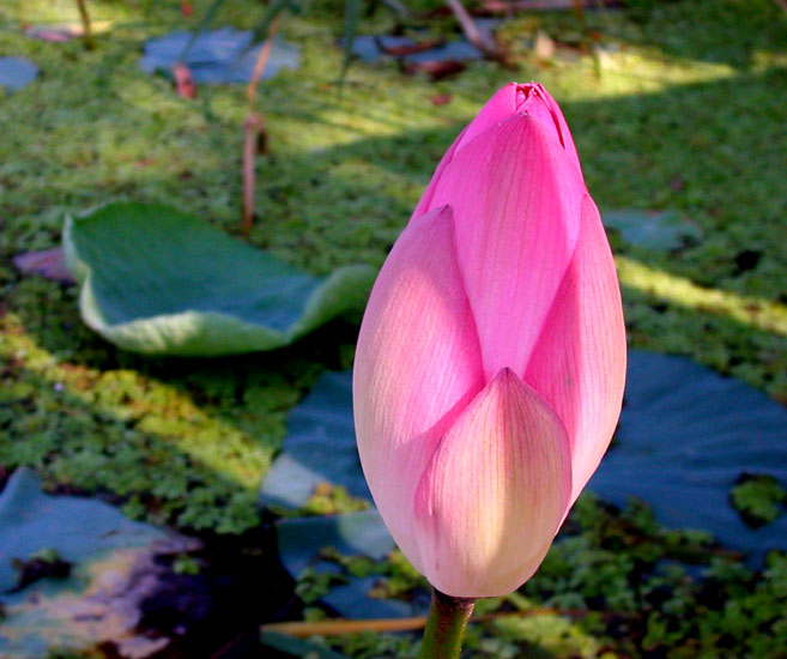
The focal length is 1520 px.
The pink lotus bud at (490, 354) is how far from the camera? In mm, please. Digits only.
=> 355
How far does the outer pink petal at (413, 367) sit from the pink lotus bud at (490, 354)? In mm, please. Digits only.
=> 18
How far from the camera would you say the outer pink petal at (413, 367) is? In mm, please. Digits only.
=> 354
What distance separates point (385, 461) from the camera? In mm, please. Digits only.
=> 360
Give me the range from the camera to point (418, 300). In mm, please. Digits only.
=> 355
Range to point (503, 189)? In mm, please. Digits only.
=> 351
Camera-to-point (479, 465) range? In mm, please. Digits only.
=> 351
